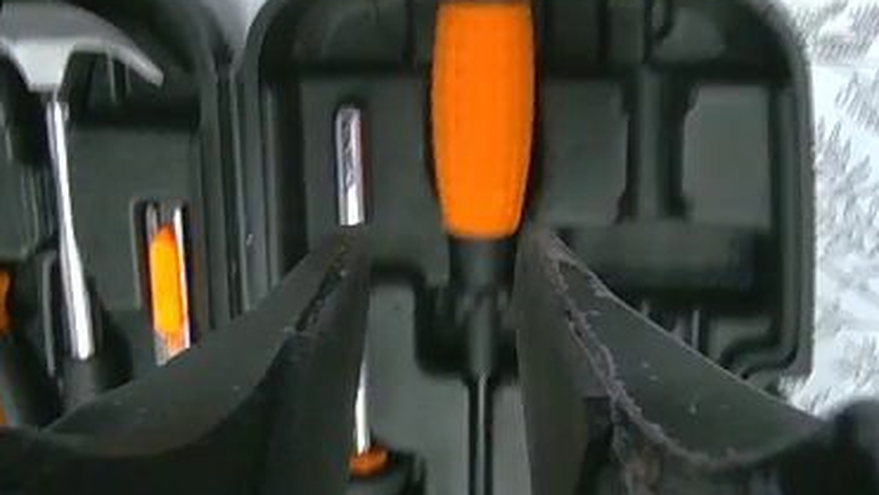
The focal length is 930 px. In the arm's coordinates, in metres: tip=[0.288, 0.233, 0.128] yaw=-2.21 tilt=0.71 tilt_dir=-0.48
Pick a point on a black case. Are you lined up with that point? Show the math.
Black case: pixel (643, 48)
Spot straight below the gripper: (492, 141)
Error right in the picture: about 0.039 m
Error up in the picture: about 0.024 m
Picture right, in the arm's axes = (cos(yaw), sin(yaw)) = (cos(-2.21), sin(-2.21)) = (-0.597, -0.803)
Picture up, in the arm's axes = (-sin(yaw), cos(yaw)) = (0.803, -0.597)
Move = error right * picture right + error up * picture up = 0.039 * (-0.597, -0.803) + 0.024 * (0.803, -0.597) = (-0.004, -0.046) m
Target = tip + move = (0.288, 0.233) + (-0.004, -0.046) = (0.284, 0.187) m
Length of the move = sqrt((-0.004)^2 + (-0.046)^2) = 0.046 m
Lined up (within 0.02 m)? 0.046 >= 0.02, so no
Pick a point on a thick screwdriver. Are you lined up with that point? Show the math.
Thick screwdriver: pixel (486, 39)
Spot straight below the gripper: (492, 141)
Error right in the picture: about -0.001 m
Error up in the picture: about 0.027 m
Picture right, in the arm's axes = (cos(yaw), sin(yaw)) = (cos(-2.21), sin(-2.21)) = (-0.597, -0.803)
Picture up, in the arm's axes = (-sin(yaw), cos(yaw)) = (0.803, -0.597)
Move = error right * picture right + error up * picture up = -0.001 * (-0.597, -0.803) + 0.027 * (0.803, -0.597) = (0.022, -0.015) m
Target = tip + move = (0.288, 0.233) + (0.022, -0.015) = (0.310, 0.218) m
Length of the move = sqrt(0.022^2 + (-0.015)^2) = 0.027 m
Lined up (within 0.02 m)? 0.027 >= 0.02, so no
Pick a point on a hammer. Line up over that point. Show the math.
Hammer: pixel (39, 36)
Spot straight below the gripper: (492, 141)
Error right in the picture: about -0.126 m
Error up in the picture: about 0.026 m
Picture right, in the arm's axes = (cos(yaw), sin(yaw)) = (cos(-2.21), sin(-2.21)) = (-0.597, -0.803)
Picture up, in the arm's axes = (-sin(yaw), cos(yaw)) = (0.803, -0.597)
Move = error right * picture right + error up * picture up = -0.126 * (-0.597, -0.803) + 0.026 * (0.803, -0.597) = (0.096, 0.086) m
Target = tip + move = (0.288, 0.233) + (0.096, 0.086) = (0.384, 0.319) m
Length of the move = sqrt(0.096^2 + 0.086^2) = 0.129 m
Lined up already (within 0.02 m)? 0.129 >= 0.02, so no
